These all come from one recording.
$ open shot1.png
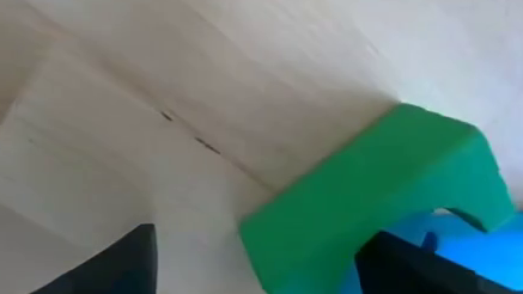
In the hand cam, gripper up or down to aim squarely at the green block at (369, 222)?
up

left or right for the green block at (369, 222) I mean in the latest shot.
right

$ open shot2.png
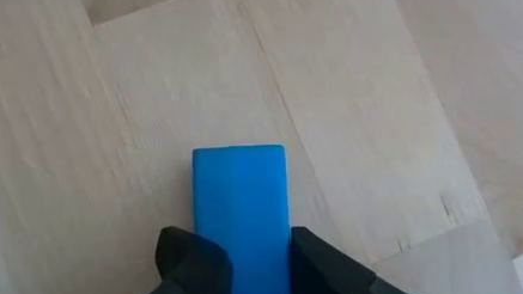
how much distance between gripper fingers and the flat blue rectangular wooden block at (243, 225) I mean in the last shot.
about 18 mm

